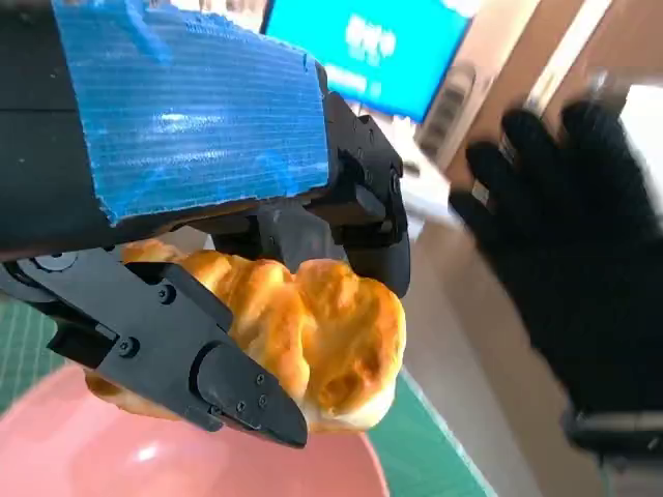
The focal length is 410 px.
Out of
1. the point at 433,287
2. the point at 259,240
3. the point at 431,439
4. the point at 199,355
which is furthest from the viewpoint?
the point at 433,287

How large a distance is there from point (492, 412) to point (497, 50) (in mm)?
3411

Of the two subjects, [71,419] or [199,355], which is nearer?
[199,355]

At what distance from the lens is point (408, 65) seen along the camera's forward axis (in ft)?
3.85

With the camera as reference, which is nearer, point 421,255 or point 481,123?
point 421,255

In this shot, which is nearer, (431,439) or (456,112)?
(431,439)

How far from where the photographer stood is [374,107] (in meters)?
1.22

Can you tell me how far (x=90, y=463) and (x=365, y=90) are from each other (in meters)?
1.15

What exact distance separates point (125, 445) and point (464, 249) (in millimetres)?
3152

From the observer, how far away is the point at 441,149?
170.37 inches

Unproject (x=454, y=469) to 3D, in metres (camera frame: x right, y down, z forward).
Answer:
(0.118, 0.207, 0.382)

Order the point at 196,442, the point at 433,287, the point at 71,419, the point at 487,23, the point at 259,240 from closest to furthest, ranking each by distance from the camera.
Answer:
the point at 259,240
the point at 71,419
the point at 196,442
the point at 433,287
the point at 487,23

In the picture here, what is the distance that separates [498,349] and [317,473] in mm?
2105

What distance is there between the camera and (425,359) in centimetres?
183.3

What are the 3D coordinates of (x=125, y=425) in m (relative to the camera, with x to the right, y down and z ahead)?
(-0.122, 0.104, 0.240)

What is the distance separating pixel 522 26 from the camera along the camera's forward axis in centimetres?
358.0

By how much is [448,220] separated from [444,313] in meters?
1.25

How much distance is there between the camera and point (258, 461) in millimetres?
272

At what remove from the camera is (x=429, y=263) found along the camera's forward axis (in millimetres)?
2796

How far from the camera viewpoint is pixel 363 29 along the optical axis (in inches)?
42.38

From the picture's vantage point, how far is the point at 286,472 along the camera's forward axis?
267 millimetres

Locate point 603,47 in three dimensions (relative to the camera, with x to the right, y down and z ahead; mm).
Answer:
(1813, -1355, 2670)

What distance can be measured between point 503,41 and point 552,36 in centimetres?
60.4
